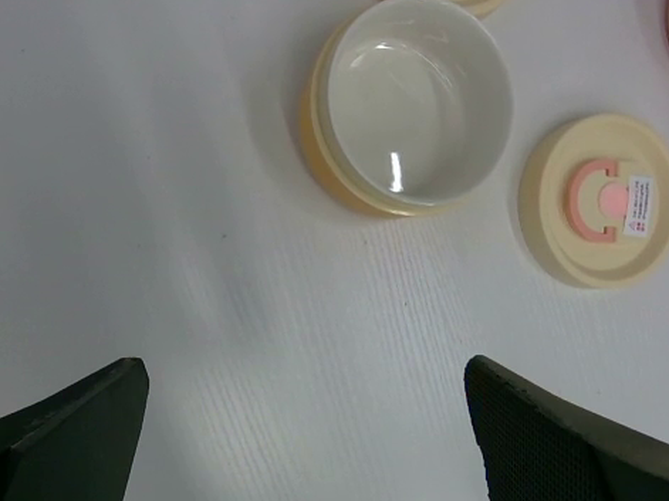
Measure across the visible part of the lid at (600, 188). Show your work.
Real size ≈ 11.2 cm
Edges: (600, 115), (600, 287)
Apparent size = 287 - 115 = 172 px
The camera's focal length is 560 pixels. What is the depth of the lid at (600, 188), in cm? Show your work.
Depth = focal length · real size / apparent size = 560 · 11.2 / 172 = 36.5 cm
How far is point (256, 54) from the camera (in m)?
0.315
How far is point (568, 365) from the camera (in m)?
0.379
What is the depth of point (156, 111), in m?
0.303
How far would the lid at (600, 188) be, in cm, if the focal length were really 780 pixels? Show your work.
Depth = focal length · real size / apparent size = 780 · 11.2 / 172 = 50.8 cm
